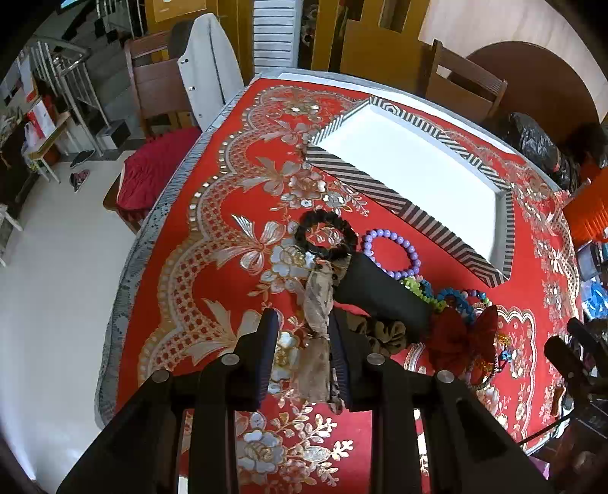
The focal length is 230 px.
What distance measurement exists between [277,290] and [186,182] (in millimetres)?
198

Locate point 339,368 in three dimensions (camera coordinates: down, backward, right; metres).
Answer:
(0.046, -0.087, 0.014)

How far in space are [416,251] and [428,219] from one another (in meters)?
0.042

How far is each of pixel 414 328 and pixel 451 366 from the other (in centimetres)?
6.8

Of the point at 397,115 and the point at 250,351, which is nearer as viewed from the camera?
the point at 250,351

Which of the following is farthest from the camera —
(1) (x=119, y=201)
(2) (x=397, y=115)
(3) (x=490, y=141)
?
(1) (x=119, y=201)

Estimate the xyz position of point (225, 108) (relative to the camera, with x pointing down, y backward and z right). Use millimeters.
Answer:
(-283, -368, -153)

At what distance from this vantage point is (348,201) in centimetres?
28.8

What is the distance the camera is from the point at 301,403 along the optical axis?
188 mm

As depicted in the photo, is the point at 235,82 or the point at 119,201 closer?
the point at 119,201

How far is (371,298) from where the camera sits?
207 millimetres

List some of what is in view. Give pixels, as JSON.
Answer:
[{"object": "pale patterned fabric hair tie", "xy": [318, 304]}]

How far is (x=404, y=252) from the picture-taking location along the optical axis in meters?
0.262

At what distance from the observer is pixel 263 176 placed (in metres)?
0.294

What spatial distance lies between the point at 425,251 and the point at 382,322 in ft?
0.395

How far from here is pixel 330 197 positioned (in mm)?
288

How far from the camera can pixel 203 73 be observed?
0.590 metres

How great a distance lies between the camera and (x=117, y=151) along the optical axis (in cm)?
134.1
